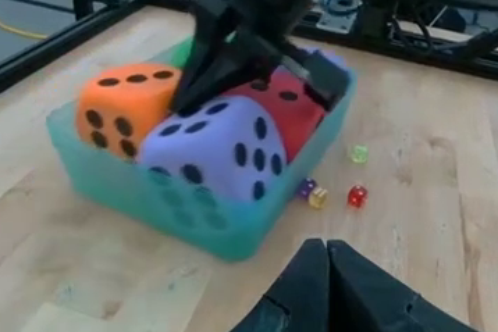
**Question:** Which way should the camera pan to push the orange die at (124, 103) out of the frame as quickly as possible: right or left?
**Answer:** right

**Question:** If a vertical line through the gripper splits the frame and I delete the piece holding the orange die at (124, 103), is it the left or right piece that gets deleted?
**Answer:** left

